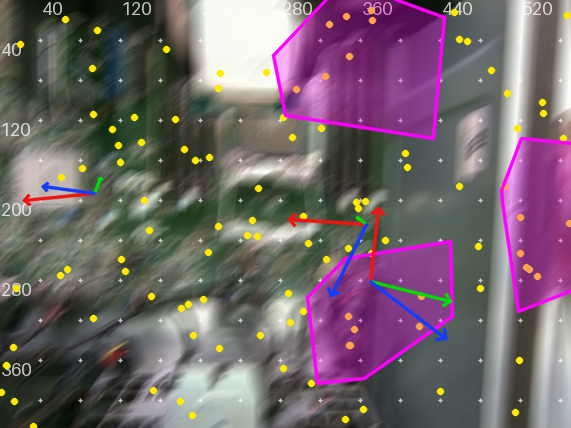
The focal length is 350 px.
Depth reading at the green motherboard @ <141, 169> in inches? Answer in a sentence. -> The green motherboard @ <141, 169> appears at a camera distance of 10.4 in.
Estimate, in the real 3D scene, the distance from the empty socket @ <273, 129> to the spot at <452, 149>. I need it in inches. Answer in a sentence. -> Between the empty socket @ <273, 129> and the spot at <452, 149>, the distance is 5.1 in.
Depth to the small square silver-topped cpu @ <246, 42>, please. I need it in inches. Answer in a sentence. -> In this image, the depth of the small square silver-topped cpu @ <246, 42> is roughly 5.7 in.
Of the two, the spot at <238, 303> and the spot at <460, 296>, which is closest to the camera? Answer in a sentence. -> Looking at the spot at <238, 303> and the spot at <460, 296>, what sits nearer the lens is the spot at <460, 296>.
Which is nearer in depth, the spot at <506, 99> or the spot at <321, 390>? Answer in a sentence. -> Of the spot at <506, 99> and the spot at <321, 390>, the lower depth value goes to the spot at <506, 99>.
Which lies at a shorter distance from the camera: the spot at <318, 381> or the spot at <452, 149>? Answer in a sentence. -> Between the spot at <452, 149> and the spot at <318, 381>, the nearer to the camera turns out to be the spot at <452, 149>.
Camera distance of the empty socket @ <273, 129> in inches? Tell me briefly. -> The empty socket @ <273, 129> sits 10.5 in from the camera.
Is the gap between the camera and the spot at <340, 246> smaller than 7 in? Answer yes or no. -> no
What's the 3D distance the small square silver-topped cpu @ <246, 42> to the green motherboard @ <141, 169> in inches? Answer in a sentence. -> The vector from the small square silver-topped cpu @ <246, 42> to the green motherboard @ <141, 169> has a length of 6.1 in.
